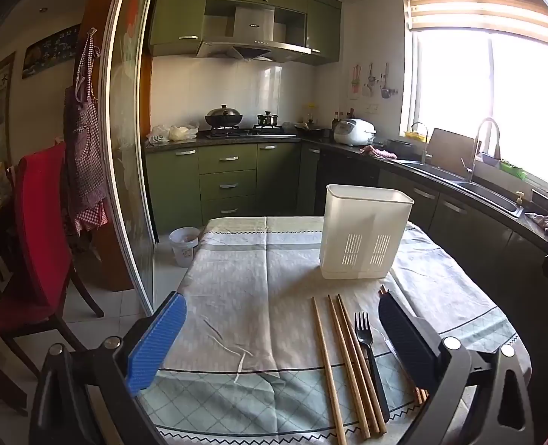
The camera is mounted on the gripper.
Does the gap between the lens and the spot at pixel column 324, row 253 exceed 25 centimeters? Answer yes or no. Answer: yes
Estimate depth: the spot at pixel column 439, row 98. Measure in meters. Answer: 1.238 meters
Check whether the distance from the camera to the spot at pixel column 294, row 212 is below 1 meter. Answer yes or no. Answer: no
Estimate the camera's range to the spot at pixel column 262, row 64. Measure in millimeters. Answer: 1966 millimeters
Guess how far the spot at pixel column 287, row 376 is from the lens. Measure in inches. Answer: 9.2 inches
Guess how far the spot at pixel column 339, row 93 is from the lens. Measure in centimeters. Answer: 201.1 centimeters
